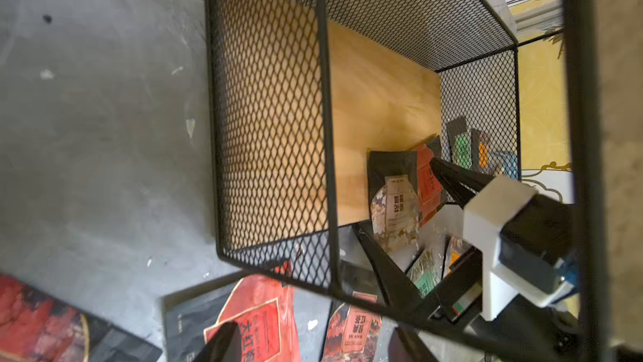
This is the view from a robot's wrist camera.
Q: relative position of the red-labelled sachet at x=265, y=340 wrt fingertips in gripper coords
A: Left: 1.2 inches, down: 3.4 inches, forward: 2.3 inches
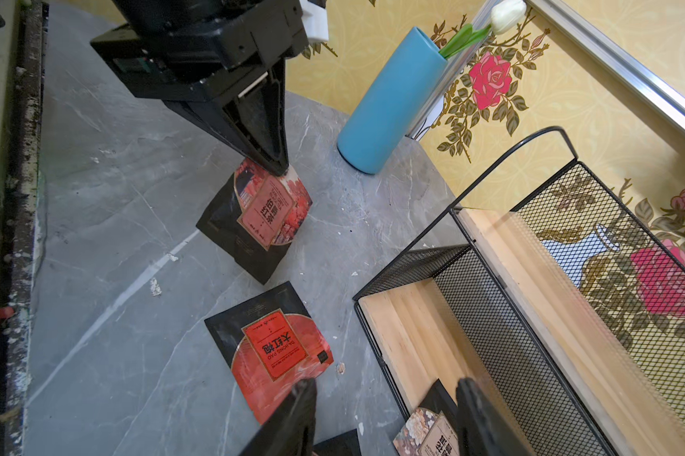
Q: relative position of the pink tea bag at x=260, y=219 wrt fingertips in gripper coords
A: Left: 3.8 inches, up: 0.3 inches, forward: 5.1 inches
